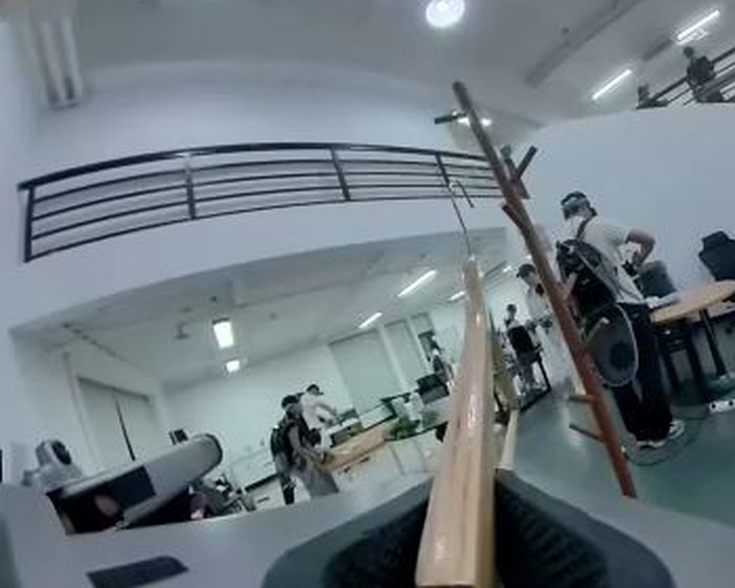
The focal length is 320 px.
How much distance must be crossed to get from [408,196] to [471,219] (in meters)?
0.935

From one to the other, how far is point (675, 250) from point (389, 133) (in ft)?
14.774

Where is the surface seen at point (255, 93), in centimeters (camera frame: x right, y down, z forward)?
(-161.2, -260.1, 400.5)

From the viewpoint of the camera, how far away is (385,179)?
4066 mm

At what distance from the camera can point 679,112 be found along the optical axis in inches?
98.50

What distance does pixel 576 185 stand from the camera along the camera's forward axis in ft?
13.121

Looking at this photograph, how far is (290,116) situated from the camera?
4089 mm

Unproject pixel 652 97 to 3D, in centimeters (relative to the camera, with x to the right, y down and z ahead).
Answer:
(503.8, -401.2, 391.2)

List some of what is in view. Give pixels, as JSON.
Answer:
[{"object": "hanger", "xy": [456, 563]}, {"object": "slanted pole", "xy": [563, 326]}]

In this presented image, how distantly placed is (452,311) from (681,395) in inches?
215.20

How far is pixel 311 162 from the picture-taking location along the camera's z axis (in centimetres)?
369.2

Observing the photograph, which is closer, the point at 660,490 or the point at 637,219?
the point at 660,490

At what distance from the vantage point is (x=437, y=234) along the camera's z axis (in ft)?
12.852

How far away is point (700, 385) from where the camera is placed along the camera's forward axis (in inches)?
58.05

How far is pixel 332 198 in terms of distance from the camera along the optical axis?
145.73 inches

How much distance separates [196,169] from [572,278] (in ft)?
11.337

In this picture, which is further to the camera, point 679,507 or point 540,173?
point 540,173

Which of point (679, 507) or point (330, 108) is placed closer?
point (679, 507)
